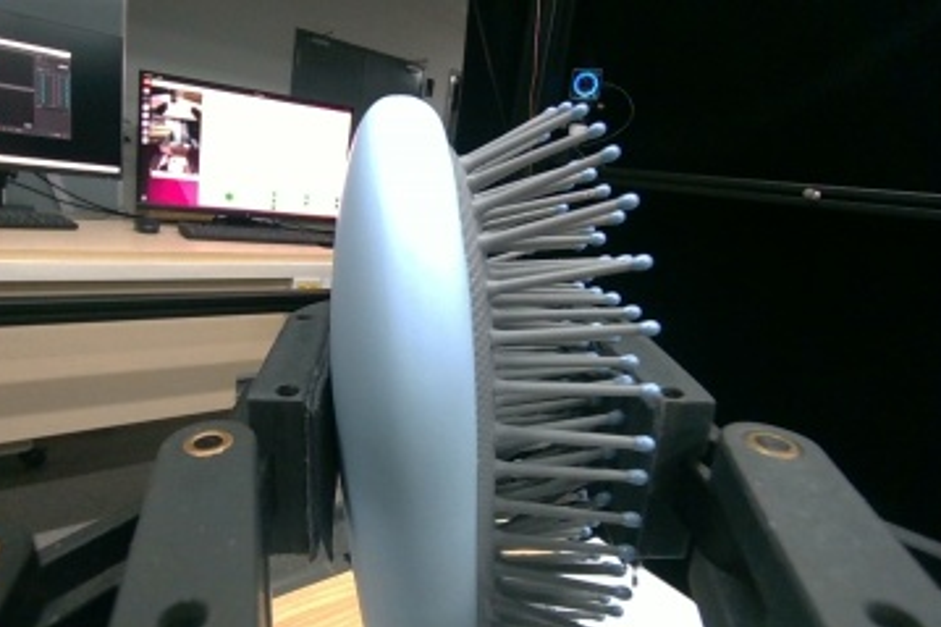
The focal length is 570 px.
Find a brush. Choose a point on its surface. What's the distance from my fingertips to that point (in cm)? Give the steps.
Where the fingertips would meet: pixel (442, 352), depth ≈ 11.4 cm
Brush: pixel (444, 528), depth ≈ 7.1 cm
Forward = object depth - fingertip depth = 7.1 - 11.4 = -4.3 cm
Right of the fingertips ≈ -0.3 cm
Down from the fingertips ≈ 1.9 cm
Straight-line distance = √(forward² + right² + down²) = √((-4.3)² + (-0.3)² + 1.9²) = 4.7 cm
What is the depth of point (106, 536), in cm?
6.8
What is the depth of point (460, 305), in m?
0.071
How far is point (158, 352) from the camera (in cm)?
131.9
